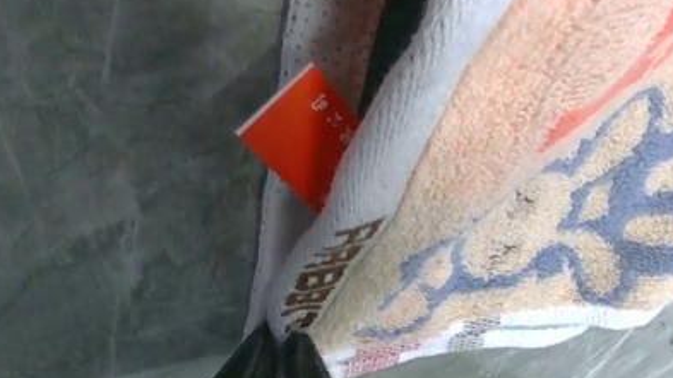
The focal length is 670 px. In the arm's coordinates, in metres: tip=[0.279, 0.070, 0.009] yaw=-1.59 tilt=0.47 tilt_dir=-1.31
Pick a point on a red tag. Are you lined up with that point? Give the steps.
Red tag: pixel (305, 134)
Spot straight below the gripper: (270, 330)
Gap right in the picture ≈ 0.005 m
Gap up in the picture ≈ 0.054 m
Picture right, in the arm's axes = (cos(yaw), sin(yaw)) = (cos(-1.59), sin(-1.59)) = (-0.019, -1.000)
Picture up, in the arm's axes = (-sin(yaw), cos(yaw)) = (1.000, -0.019)
Move = gap right * picture right + gap up * picture up = 0.005 * (-0.019, -1.000) + 0.054 * (1.000, -0.019) = (0.054, -0.006) m
Target = tip + move = (0.279, 0.070) + (0.054, -0.006) = (0.333, 0.064) m
Distance to move = sqrt(0.054^2 + (-0.006)^2) = 0.054 m
Lined up (within 0.02 m)? 0.054 >= 0.02, so no
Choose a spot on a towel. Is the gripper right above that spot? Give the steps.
Towel: pixel (583, 108)
Spot straight below the gripper: (270, 330)
Gap right in the picture ≈ 0.057 m
Gap up in the picture ≈ 0.052 m
Picture right, in the arm's axes = (cos(yaw), sin(yaw)) = (cos(-1.59), sin(-1.59)) = (-0.019, -1.000)
Picture up, in the arm's axes = (-sin(yaw), cos(yaw)) = (1.000, -0.019)
Move = gap right * picture right + gap up * picture up = 0.057 * (-0.019, -1.000) + 0.052 * (1.000, -0.019) = (0.051, -0.058) m
Target = tip + move = (0.279, 0.070) + (0.051, -0.058) = (0.330, 0.012) m
Distance to move = sqrt(0.051^2 + (-0.058)^2) = 0.077 m
Lined up (within 0.02 m)? 0.077 >= 0.02, so no
